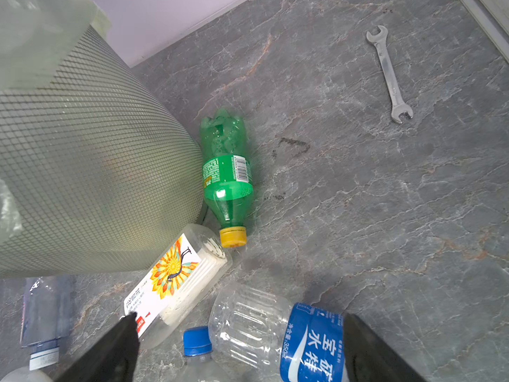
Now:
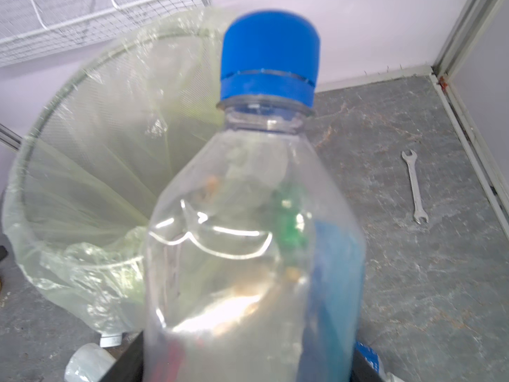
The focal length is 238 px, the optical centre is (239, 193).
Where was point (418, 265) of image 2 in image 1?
[404, 183]
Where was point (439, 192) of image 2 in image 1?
[426, 70]
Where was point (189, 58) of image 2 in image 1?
out of view
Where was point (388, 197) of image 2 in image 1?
[353, 100]
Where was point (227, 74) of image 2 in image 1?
moved
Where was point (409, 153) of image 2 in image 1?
[377, 31]
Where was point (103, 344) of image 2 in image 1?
[32, 366]
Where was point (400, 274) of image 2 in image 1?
[380, 202]
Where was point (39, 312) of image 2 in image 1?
out of view
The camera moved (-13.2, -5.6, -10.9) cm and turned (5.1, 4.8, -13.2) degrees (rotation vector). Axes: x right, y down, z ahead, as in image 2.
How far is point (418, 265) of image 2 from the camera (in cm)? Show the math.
Same point in image 1: (404, 183)
Lens distortion: small
Without the rotation = (404, 183) rotated by (-5.1, -4.8, 13.2) degrees = (373, 238)
Disparity in x = 373 - 418 = -45 px
Pixels from centre = 373 - 239 = 134 px
Depth = (focal length * move right - pixels from centre * move ahead) / disparity = (238 * (-13.2) - 134 * (-10.9)) / (-45) = (-3141.6 - (-1460.6)) / (-45) = -1681 / (-45) = 37.4 cm
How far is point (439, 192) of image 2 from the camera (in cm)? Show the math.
Same point in image 1: (426, 70)
Lens distortion: small, but non-square pixels can throw off triangulation
Estimated depth ≈ 41.3 cm
